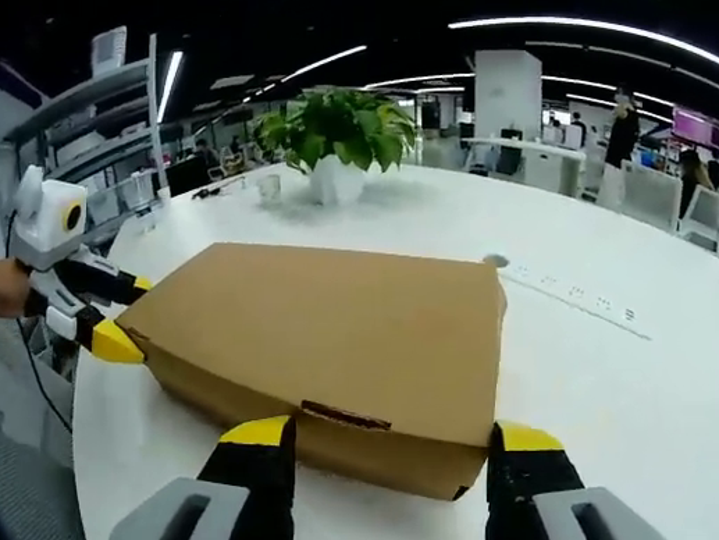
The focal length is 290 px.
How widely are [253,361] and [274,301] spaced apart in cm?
5.1

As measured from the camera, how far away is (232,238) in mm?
593

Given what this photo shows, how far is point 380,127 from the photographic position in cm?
58.5

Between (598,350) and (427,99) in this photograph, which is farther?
(427,99)

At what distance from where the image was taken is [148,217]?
2.627ft

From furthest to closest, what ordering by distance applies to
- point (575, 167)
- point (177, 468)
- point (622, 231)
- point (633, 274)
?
point (575, 167) > point (622, 231) > point (633, 274) > point (177, 468)

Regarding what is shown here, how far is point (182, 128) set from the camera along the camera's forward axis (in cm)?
500.0

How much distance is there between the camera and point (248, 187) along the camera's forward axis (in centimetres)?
113.2

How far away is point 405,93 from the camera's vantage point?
17.334 ft

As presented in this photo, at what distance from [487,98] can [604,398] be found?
18.820ft

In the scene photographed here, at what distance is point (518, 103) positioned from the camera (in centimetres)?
411.4

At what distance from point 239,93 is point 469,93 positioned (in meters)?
4.818

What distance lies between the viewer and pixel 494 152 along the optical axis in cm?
398.9

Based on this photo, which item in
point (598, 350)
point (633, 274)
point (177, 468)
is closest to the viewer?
point (177, 468)

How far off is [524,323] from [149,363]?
0.369m

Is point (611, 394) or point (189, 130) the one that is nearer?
point (611, 394)

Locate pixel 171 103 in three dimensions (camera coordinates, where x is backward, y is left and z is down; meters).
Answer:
(-4.565, 4.063, -3.536)

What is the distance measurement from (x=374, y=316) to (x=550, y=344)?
206 millimetres

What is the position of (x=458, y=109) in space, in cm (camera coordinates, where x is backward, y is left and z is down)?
(-507.5, -190.5, -328.7)

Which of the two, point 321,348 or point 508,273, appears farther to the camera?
point 508,273

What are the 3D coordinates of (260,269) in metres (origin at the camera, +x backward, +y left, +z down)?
(-0.221, 0.077, -0.001)

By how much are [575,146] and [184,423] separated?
565.2cm

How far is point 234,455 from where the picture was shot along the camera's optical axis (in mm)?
75
